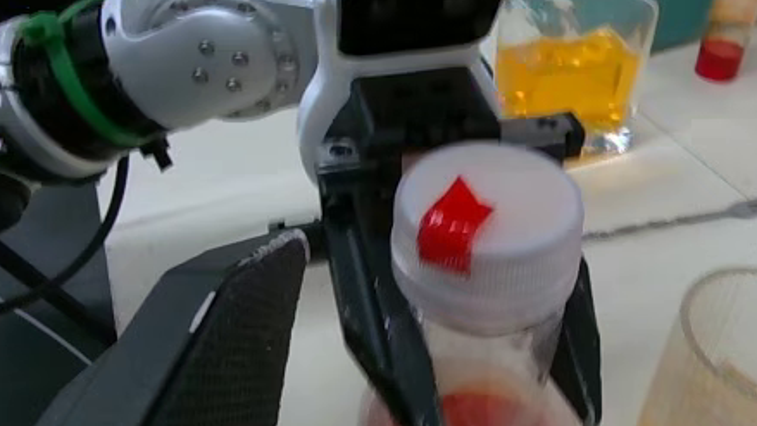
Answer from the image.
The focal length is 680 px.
[request] how wide would u say the white cap at (518, 278) is
Answer in inches. Reply in plain English.
[reply] Edge to edge, the white cap at (518, 278) spans 1.3 in.
[request] Could you work out the distance between the white cap at (518, 278) and the juice bottle at (488, 214) in inches? Reply in plain English.
[reply] Measured in 3D, the distance from the white cap at (518, 278) to the juice bottle at (488, 214) is 0.5 in.
